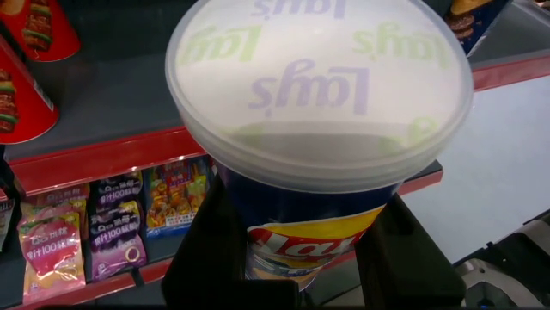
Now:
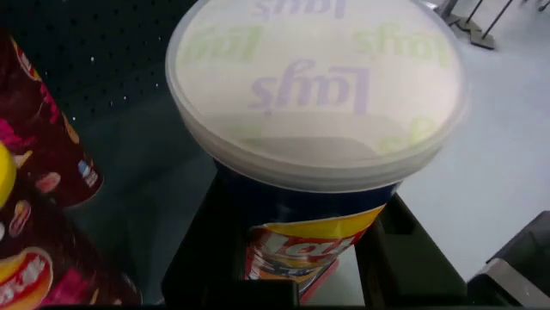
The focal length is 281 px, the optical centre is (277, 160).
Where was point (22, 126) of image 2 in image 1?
out of view
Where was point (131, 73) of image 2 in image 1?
out of view
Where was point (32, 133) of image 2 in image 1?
out of view
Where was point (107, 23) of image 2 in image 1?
out of view
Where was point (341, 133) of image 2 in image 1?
moved
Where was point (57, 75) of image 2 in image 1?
out of view
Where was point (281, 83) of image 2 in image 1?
moved
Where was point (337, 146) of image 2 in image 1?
moved
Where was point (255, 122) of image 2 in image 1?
moved
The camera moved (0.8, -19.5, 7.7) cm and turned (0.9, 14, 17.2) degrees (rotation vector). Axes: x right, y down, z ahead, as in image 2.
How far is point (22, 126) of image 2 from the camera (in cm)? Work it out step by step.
In image 1: out of view, so can't triangulate
Depth by eye ≈ 23.1 cm
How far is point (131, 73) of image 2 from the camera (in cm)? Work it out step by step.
In image 1: out of view, so can't triangulate
Depth by eye ≈ 41.0 cm
